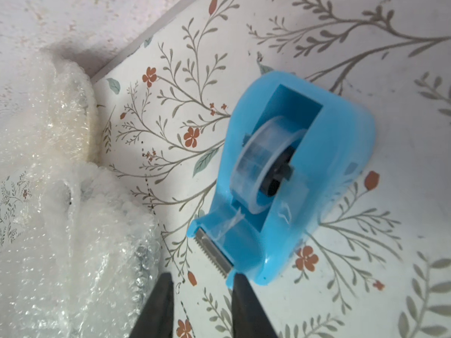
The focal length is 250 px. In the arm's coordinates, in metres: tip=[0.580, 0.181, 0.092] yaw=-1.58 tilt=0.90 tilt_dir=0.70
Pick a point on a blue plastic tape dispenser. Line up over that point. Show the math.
Blue plastic tape dispenser: at (300, 137)
Spot straight below the gripper: (247, 270)
Error right in the image ~ 0.031 m
Error up in the image ~ 0.054 m
Image right, in the arm's axes = (cos(yaw), sin(yaw)) = (cos(-1.58), sin(-1.58)) = (-0.009, -1.000)
Image up, in the arm's axes = (-sin(yaw), cos(yaw)) = (1.000, -0.009)
Move = error right * image right + error up * image up = 0.031 * (-0.009, -1.000) + 0.054 * (1.000, -0.009) = (0.054, -0.031) m
New position = tip + move = (0.580, 0.181) + (0.054, -0.031) = (0.634, 0.150) m
Length of the move = sqrt(0.054**2 + (-0.031)**2) = 0.062 m
Lined up before moving (within 0.02 m)? 0.062 >= 0.02, so no
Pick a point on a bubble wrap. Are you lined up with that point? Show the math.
Bubble wrap: at (49, 309)
Spot straight below the gripper: (247, 270)
Error right in the image ~ -0.145 m
Error up in the image ~ -0.044 m
Image right, in the arm's axes = (cos(yaw), sin(yaw)) = (cos(-1.58), sin(-1.58)) = (-0.009, -1.000)
Image up, in the arm's axes = (-sin(yaw), cos(yaw)) = (1.000, -0.009)
Move = error right * image right + error up * image up = -0.145 * (-0.009, -1.000) + (-0.044) * (1.000, -0.009) = (-0.043, 0.145) m
New position = tip + move = (0.580, 0.181) + (-0.043, 0.145) = (0.537, 0.326) m
Length of the move = sqrt((-0.043)**2 + 0.145**2) = 0.151 m
Lined up (within 0.02 m)? 0.151 >= 0.02, so no
